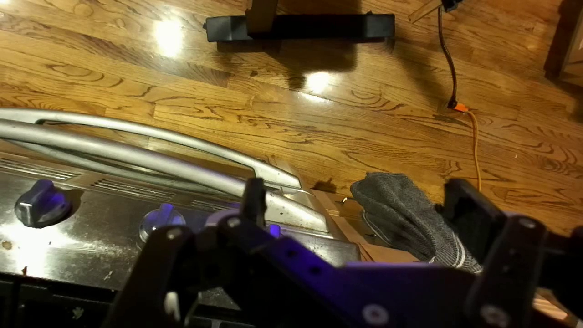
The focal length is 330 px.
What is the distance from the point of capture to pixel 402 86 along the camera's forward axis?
133.9 centimetres

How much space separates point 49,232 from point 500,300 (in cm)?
40.8

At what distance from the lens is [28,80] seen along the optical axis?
3.874 feet

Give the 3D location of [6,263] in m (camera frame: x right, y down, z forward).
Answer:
(-0.271, 0.093, 0.316)

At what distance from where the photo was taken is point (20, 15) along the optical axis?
114.4cm

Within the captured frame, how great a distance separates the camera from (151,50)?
121.2 centimetres

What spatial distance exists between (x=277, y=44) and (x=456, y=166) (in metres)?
0.90

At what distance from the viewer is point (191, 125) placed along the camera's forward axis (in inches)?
49.83

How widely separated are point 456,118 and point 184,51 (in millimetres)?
1107

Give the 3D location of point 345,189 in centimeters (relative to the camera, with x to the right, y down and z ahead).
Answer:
(21.5, 9.8, 137.2)

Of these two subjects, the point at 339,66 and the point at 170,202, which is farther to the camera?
the point at 339,66

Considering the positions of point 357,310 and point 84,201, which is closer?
point 357,310

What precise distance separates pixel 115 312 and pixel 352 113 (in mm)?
1308

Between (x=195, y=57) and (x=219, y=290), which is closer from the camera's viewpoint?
(x=219, y=290)

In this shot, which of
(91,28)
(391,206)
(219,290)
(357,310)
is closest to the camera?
(357,310)

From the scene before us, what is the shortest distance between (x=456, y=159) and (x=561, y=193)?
549 mm

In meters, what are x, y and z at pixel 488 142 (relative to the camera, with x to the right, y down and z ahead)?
(0.827, -0.098, 1.420)

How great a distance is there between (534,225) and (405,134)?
1.32 meters

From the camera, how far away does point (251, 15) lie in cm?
108.1

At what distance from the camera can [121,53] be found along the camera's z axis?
3.942ft

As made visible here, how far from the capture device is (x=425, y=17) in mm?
1306

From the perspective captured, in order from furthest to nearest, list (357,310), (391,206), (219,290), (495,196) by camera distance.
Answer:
(495,196) → (391,206) → (219,290) → (357,310)

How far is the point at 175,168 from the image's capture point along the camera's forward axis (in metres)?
0.45
